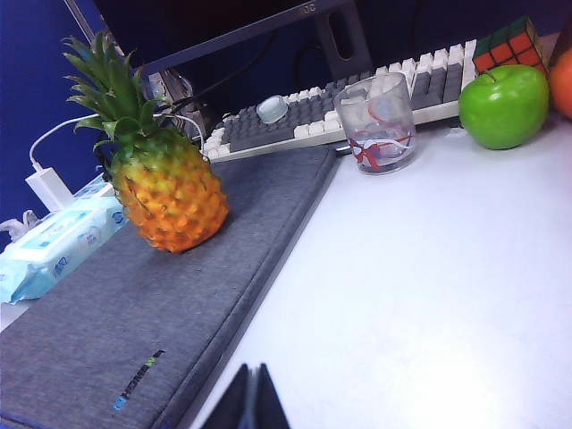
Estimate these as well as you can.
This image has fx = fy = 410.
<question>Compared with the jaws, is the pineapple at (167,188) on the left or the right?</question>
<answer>Left.</answer>
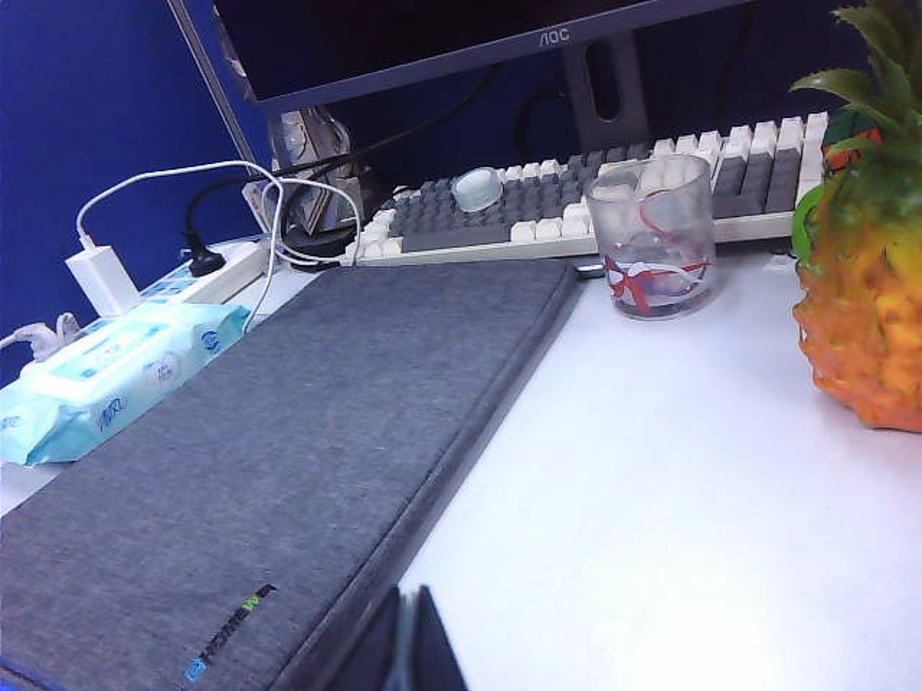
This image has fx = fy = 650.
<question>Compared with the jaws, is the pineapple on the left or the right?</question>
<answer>Right.</answer>
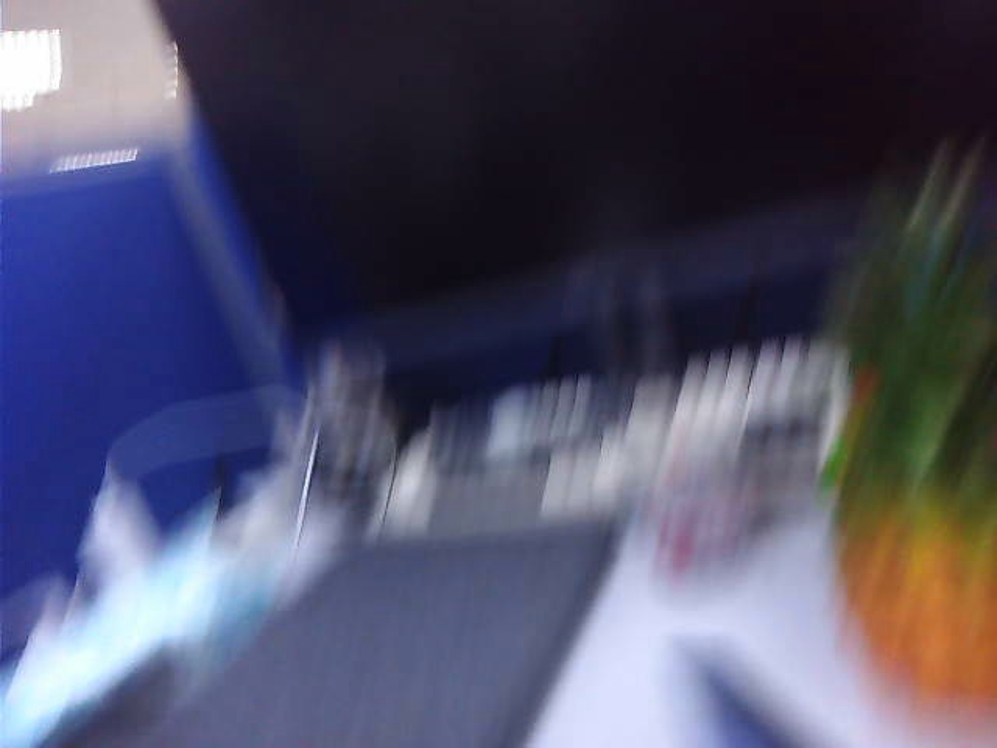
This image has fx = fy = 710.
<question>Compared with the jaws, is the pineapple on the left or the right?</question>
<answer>Right.</answer>
